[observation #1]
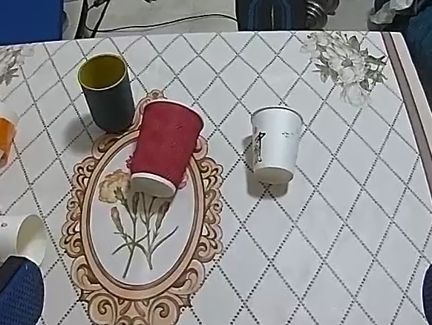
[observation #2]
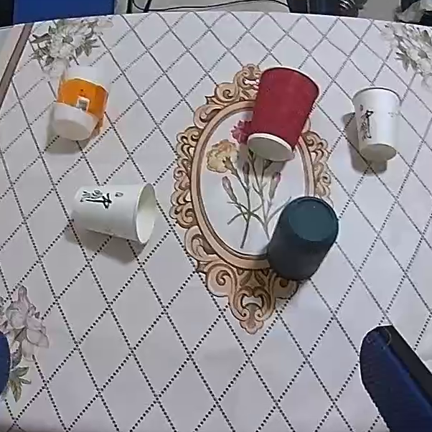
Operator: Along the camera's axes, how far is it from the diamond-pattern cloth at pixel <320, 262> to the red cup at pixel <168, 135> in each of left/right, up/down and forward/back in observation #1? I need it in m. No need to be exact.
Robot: 0.19 m left, 0.16 m up and 0.04 m forward
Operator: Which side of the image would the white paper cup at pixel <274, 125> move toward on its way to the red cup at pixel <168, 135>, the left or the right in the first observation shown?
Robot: left
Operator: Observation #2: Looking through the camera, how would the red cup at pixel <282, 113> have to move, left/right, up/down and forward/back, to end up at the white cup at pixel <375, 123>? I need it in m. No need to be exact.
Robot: 0.13 m right, 0.01 m down and 0.00 m forward
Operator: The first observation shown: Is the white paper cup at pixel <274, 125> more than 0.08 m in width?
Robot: no
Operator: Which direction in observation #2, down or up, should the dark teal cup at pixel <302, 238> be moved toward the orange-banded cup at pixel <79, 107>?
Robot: up
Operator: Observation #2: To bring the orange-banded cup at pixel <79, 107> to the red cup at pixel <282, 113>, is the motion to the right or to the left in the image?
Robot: right
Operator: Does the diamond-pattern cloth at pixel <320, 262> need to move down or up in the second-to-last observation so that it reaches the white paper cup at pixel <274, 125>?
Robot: up
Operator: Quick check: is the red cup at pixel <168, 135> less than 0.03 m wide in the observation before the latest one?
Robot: no
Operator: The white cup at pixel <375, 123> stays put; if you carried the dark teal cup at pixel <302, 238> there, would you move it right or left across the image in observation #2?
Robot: right
